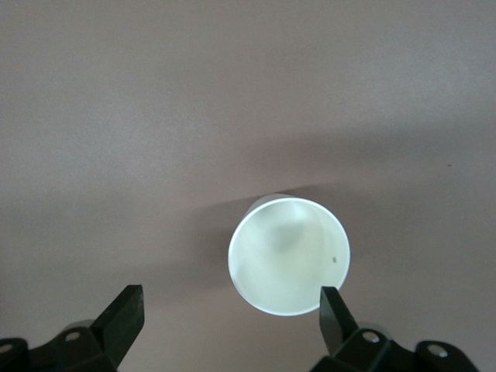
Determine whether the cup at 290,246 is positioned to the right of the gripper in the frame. Yes
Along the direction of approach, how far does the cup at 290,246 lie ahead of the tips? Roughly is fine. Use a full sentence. Measured along the approach axis, the fingertips are short of the cup at 290,246 by 11 centimetres.
